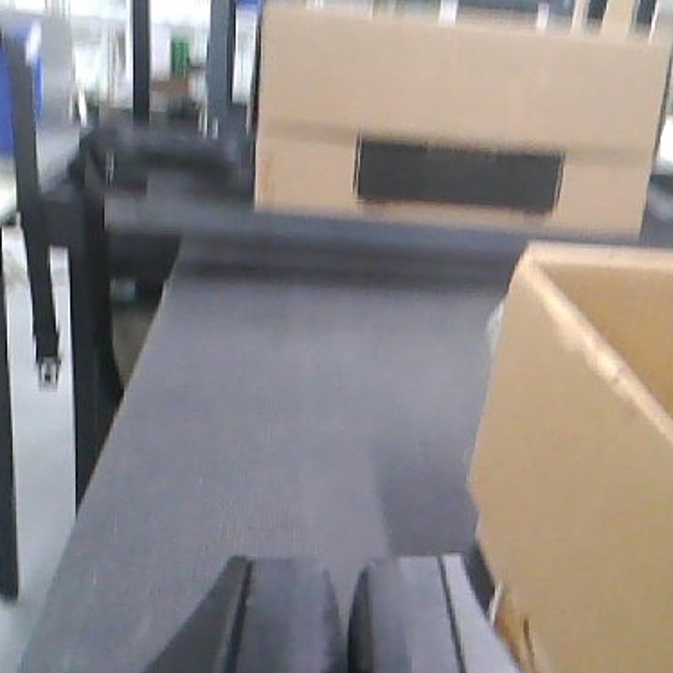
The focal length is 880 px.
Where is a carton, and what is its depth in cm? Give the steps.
Pixel: (394, 117)
Endpoints: (259, 105), (658, 135)
Size in pixels = sqrt((658 - 259)^2 + (135 - 105)^2) = 400 px
Real size ≈ 48.9 cm
Distance from the camera = focal length * real size / size in pixels = 880 * 48.9 / 400 = 107.6 cm
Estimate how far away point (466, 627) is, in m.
0.088
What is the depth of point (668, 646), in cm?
32.6
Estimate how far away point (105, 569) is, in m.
0.558
